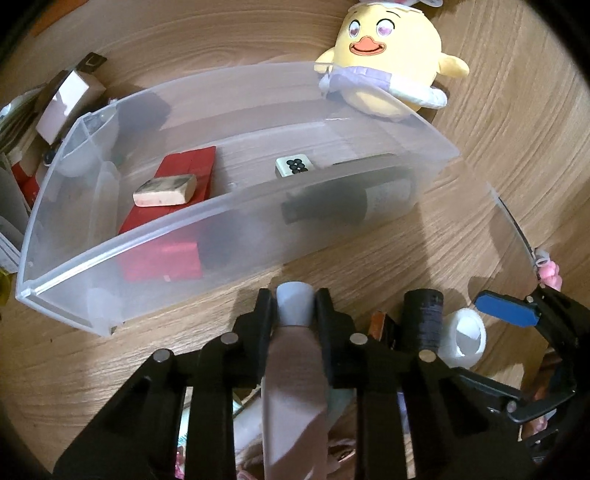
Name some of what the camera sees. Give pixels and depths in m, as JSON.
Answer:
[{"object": "tube", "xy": [295, 332], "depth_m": 0.100}, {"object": "bin", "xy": [236, 236], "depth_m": 0.090}]

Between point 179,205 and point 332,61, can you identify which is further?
point 332,61

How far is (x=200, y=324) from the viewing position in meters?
0.12

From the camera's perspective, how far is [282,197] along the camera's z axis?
3.14 inches

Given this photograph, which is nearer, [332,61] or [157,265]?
[157,265]

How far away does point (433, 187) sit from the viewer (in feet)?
0.67

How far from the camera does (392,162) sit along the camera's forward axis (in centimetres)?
9.4

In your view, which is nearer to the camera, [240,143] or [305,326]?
[305,326]

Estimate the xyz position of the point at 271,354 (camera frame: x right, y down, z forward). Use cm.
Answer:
(-1.1, 5.1, 9.1)

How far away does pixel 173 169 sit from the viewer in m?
0.17

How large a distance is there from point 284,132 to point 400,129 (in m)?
0.12

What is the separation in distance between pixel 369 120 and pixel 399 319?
168mm

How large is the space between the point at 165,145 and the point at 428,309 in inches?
9.70

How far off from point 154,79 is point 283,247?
0.893 ft

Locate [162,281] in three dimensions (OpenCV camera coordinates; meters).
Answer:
(-0.061, 0.020, 0.091)

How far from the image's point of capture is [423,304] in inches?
4.26

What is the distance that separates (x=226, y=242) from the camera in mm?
90

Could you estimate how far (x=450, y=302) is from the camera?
0.450 feet
